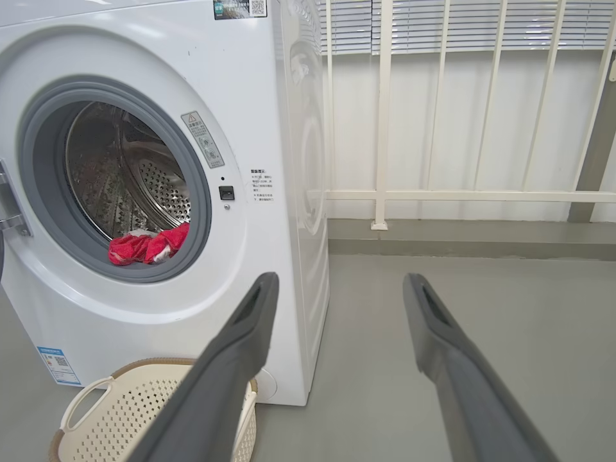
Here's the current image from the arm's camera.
I need the depth offset of the spot at <471, 244> relative to the spot at <159, 115>, please. (Unit: centimeters)
Roughly 78.1 cm farther from the camera.
Tell me how far into the scene the spot at <332, 138> sits, measured from the camera. (Unit: centimeters)
Its depth is about 144.9 cm.
Is the spot at <421, 25> nearer the camera than the spot at <41, 137>, or is it the reverse?
The spot at <41, 137>, it seems.
Length of the straight line joining the spot at <41, 137> and the spot at <159, 115> in centimeters?
Somewhere around 23.0 cm.
Report the depth value at the spot at <56, 301>. (Unit: centimeters)
62.8 cm, roughly.
